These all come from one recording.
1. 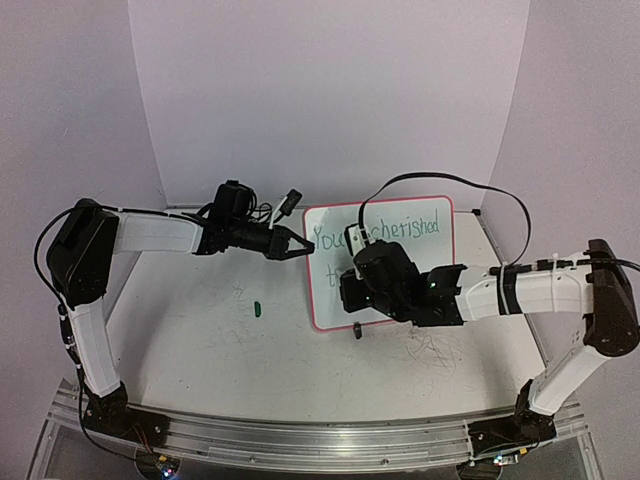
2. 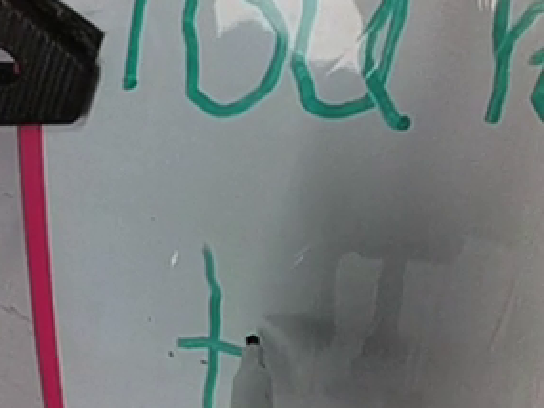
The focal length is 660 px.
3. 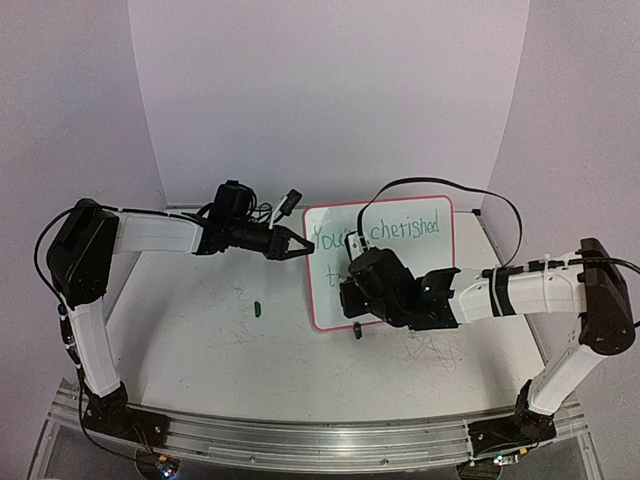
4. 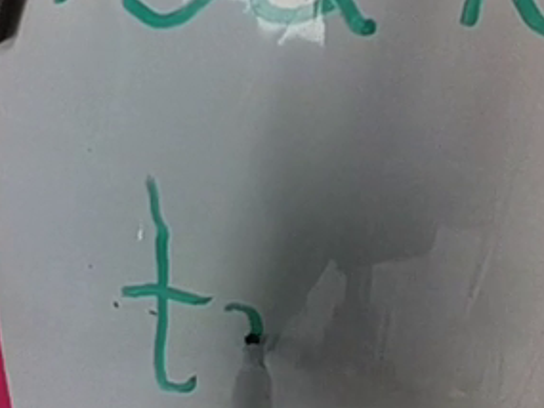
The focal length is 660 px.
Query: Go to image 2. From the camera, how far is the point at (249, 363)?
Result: 134 millimeters
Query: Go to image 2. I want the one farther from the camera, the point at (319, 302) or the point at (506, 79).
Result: The point at (319, 302)
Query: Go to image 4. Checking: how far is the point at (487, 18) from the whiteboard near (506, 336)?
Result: 65 millimeters
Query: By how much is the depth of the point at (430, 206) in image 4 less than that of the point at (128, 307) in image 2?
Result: 35 millimeters
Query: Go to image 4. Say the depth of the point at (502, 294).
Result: 125 millimeters
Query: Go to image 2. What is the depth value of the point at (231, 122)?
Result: 133 millimeters
